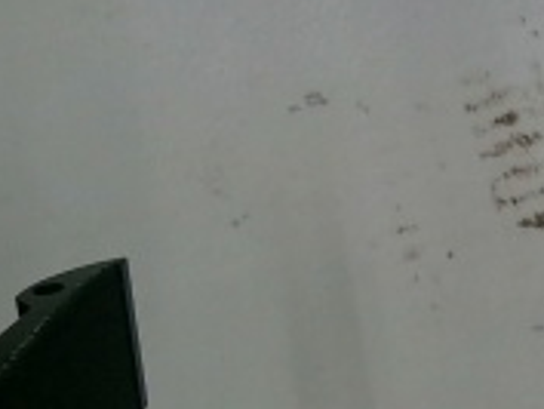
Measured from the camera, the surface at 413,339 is 24.6 cm away.
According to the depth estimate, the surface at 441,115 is 27.2 cm from the camera.
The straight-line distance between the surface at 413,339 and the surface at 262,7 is 15.1 cm.
